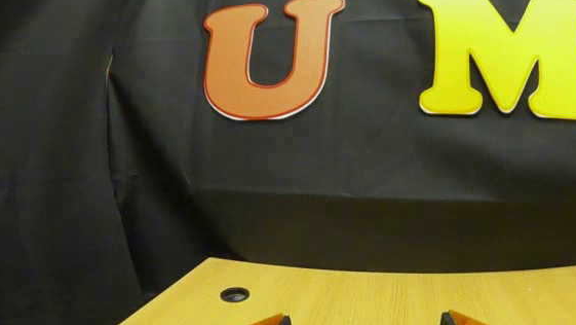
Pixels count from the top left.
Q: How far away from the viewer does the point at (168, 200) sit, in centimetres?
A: Roughly 69.9 centimetres.
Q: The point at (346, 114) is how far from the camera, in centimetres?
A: The camera is 57.4 centimetres from the point at (346, 114).
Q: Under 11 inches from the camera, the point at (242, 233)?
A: No
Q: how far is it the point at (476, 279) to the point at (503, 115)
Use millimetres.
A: My estimate is 358 millimetres.
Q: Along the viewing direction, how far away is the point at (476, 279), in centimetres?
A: The depth is 50.2 centimetres.
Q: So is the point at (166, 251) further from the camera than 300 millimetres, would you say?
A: Yes
